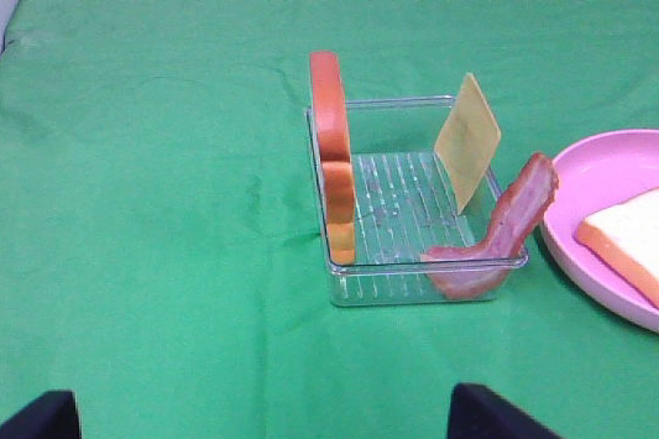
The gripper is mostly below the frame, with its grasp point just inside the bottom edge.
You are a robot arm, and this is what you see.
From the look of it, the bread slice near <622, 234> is 17.5 inches from the camera.
